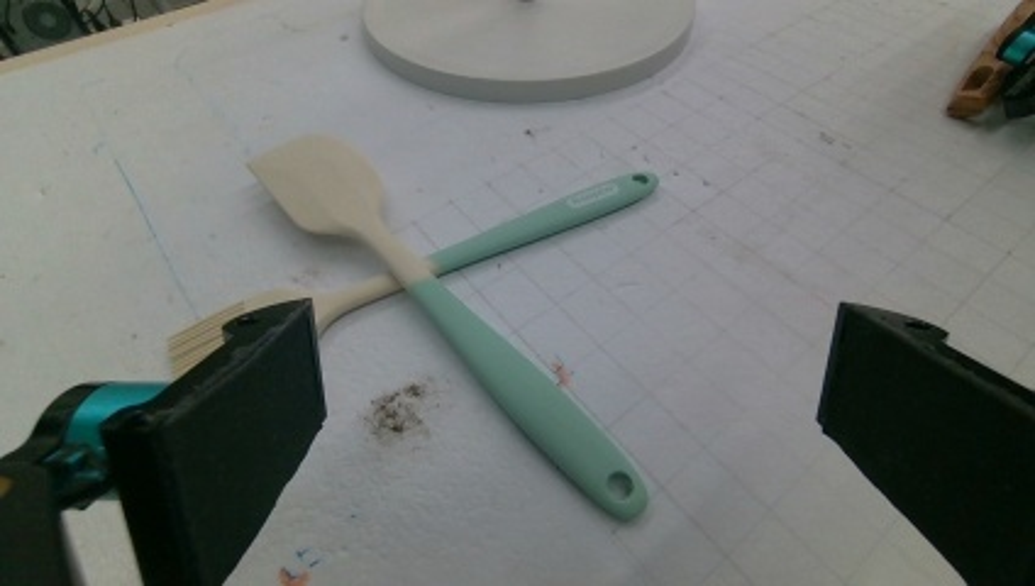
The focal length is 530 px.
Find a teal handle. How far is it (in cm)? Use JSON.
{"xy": [557, 426], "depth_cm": 16.1}
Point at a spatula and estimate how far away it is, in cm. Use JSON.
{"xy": [318, 177], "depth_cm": 22.1}
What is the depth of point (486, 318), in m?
0.20
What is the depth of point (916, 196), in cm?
23.1
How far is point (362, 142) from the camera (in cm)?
26.2
